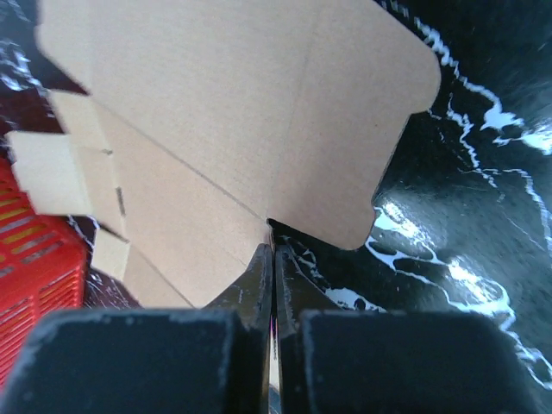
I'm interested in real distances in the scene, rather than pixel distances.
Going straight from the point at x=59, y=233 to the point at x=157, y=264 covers 0.136 m.
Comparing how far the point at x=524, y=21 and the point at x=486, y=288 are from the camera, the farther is the point at x=486, y=288.
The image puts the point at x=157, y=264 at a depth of 0.300 m.
